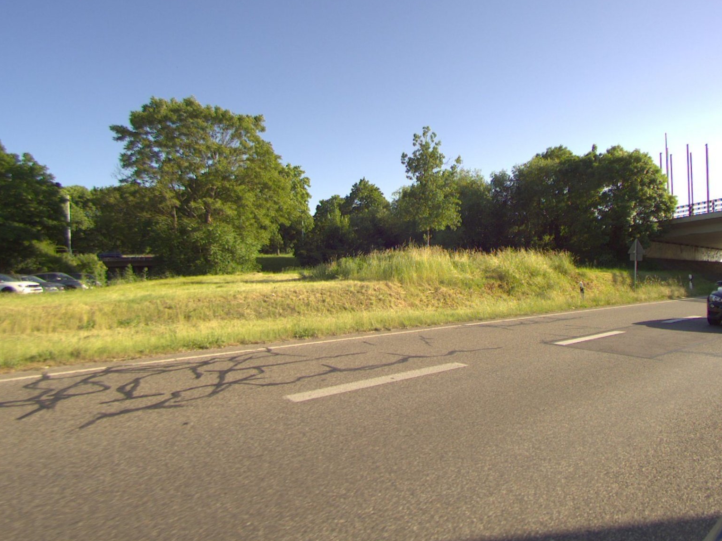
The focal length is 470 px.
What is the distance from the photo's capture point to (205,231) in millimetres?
36442

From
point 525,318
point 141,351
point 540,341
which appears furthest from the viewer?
point 525,318

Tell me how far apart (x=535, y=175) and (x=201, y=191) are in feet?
112

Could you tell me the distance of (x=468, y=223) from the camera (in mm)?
48936

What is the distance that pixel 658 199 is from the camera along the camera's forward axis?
42.3m

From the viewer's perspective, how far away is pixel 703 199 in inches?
1643

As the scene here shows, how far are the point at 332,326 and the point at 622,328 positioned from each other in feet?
23.1

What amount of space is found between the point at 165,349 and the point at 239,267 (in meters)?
30.1

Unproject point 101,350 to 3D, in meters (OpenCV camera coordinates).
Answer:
(-4.29, 1.27, 7.94)

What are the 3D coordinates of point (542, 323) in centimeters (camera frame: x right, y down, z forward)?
(483, 136, 1232)

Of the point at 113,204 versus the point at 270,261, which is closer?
the point at 113,204

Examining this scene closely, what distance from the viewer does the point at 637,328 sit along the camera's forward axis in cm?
1101

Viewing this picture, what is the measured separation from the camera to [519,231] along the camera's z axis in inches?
2001

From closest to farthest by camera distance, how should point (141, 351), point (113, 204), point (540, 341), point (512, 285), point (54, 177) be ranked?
point (141, 351) → point (540, 341) → point (512, 285) → point (113, 204) → point (54, 177)

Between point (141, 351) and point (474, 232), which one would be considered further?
point (474, 232)

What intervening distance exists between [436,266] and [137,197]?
2648 centimetres

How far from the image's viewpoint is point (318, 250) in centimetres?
5969

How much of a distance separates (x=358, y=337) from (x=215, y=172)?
1298 inches

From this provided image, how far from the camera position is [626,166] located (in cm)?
4298

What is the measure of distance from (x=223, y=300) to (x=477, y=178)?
41373 millimetres

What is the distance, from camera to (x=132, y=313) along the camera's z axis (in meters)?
12.3

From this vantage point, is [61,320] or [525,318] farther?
[525,318]

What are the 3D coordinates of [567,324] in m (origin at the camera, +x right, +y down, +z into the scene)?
(5.37, 1.36, 12.03)
